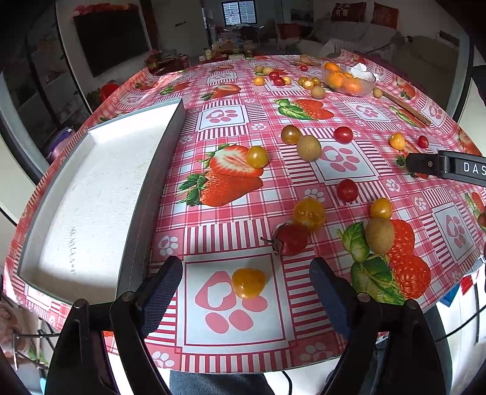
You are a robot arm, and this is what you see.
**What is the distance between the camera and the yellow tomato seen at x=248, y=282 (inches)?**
4.2 inches

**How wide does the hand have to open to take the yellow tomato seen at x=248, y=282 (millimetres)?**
21 millimetres

